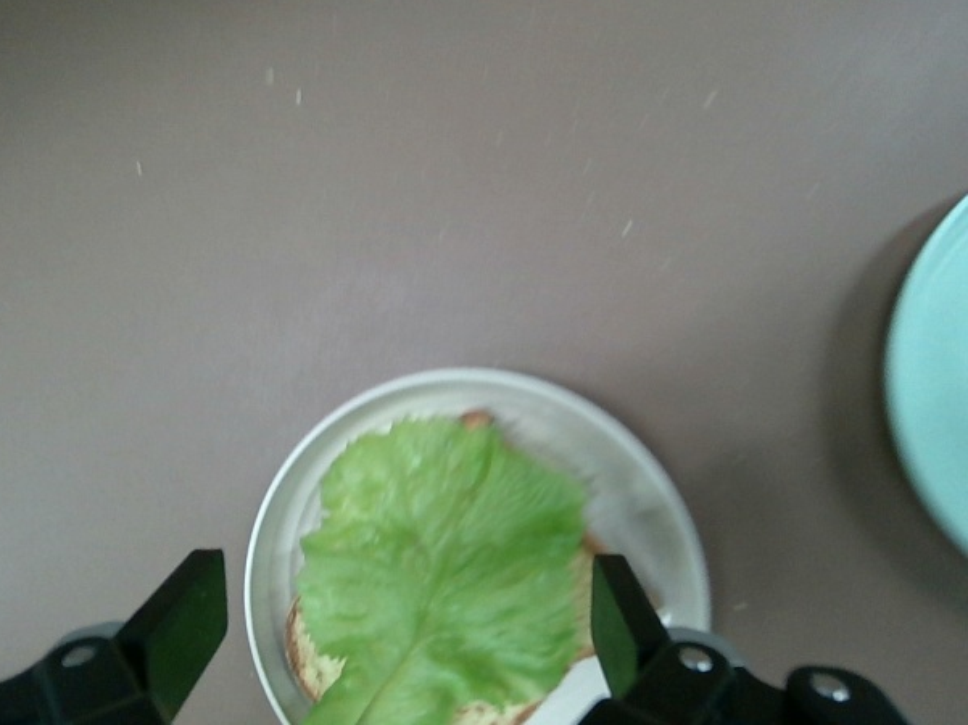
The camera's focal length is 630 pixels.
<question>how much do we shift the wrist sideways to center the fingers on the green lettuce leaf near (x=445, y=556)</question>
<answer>7 mm right.</answer>
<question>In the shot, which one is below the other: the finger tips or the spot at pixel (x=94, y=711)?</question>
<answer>The spot at pixel (x=94, y=711).</answer>
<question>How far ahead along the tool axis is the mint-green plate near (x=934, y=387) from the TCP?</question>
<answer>89 mm.</answer>
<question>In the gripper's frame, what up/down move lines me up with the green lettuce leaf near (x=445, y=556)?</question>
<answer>40 mm down.</answer>
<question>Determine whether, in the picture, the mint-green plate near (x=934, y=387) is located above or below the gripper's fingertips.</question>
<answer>Above.</answer>
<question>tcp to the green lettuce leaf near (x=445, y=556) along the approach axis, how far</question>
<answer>89 mm.</answer>
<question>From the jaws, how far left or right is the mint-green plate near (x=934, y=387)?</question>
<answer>206 mm right.</answer>
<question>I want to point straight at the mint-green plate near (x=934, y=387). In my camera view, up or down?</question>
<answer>Up.</answer>
